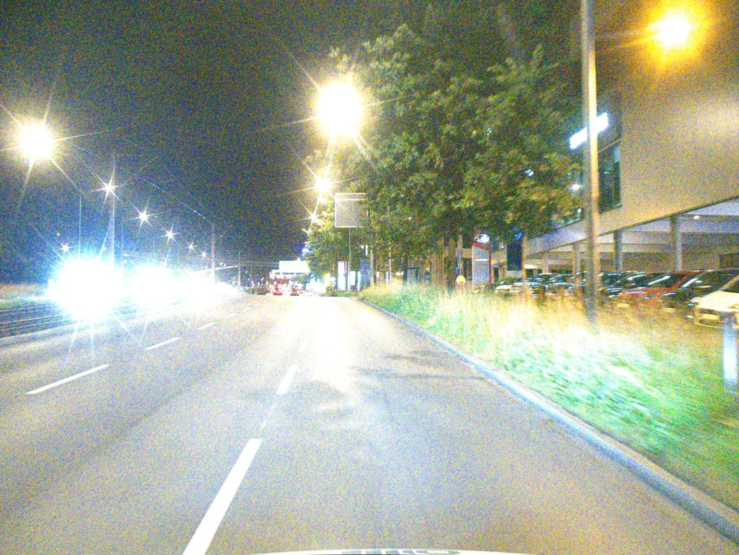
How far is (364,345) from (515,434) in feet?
32.2

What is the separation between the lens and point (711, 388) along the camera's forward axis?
742 cm

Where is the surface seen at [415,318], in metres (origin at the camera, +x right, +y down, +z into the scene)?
(1.56, 1.34, 25.46)

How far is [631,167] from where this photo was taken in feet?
110

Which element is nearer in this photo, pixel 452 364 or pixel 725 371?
pixel 725 371

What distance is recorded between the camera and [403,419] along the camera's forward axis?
8.14 m

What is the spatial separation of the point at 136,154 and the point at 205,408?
1190 inches

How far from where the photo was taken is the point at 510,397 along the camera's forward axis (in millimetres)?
9771

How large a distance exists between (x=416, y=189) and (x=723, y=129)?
10.8 m

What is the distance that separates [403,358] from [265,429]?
727 cm

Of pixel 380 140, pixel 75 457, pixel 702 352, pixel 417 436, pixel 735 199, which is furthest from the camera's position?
pixel 735 199

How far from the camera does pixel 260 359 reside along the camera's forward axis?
1399 cm

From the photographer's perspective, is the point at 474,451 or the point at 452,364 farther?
the point at 452,364

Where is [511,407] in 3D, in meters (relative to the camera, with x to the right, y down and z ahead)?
(1.72, 1.49, 9.03)

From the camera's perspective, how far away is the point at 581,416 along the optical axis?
786cm

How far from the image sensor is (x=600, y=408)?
25.9ft

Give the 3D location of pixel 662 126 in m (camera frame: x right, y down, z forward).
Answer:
(12.04, -5.90, 30.71)

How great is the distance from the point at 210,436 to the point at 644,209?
2902cm

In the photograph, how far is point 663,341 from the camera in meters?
9.46

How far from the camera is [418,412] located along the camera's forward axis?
853 cm

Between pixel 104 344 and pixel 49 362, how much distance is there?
141 inches

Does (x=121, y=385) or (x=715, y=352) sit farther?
(x=121, y=385)

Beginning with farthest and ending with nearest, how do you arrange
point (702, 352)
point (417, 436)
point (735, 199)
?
point (735, 199) → point (702, 352) → point (417, 436)
